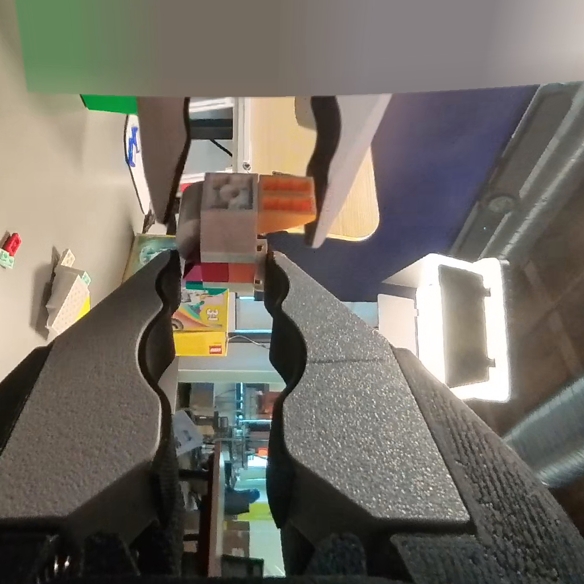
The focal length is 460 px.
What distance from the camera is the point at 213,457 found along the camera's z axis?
93.17 inches

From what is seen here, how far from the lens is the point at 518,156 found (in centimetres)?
192.0

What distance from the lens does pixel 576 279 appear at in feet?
11.723

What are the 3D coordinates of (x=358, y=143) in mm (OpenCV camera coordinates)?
(19, -47, 151)

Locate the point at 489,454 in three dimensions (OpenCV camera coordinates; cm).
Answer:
(3.0, 2.6, 7.8)

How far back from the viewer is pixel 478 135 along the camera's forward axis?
6.389 feet

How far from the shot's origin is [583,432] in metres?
2.864

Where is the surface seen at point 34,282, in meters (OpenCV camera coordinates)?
(-0.200, -0.007, 0.325)

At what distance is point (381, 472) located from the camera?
2.85 inches

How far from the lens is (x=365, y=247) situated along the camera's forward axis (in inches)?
94.94

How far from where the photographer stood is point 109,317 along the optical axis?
0.098m

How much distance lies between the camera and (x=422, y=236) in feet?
7.767
